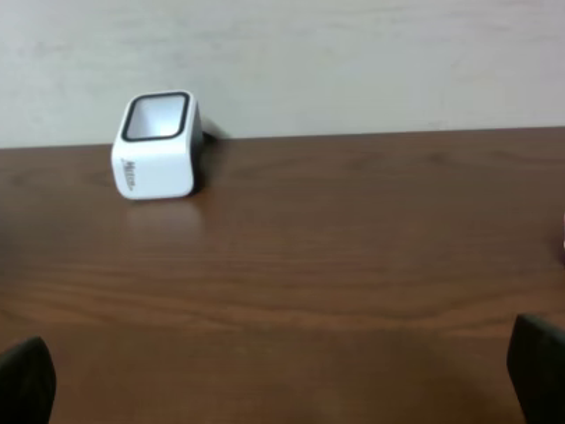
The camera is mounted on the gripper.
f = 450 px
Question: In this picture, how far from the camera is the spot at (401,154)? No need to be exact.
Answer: Roughly 55 cm.

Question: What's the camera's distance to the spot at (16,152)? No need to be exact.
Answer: Roughly 66 cm.

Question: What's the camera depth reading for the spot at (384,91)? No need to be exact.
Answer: Roughly 57 cm.

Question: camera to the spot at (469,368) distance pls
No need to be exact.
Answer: Roughly 29 cm.

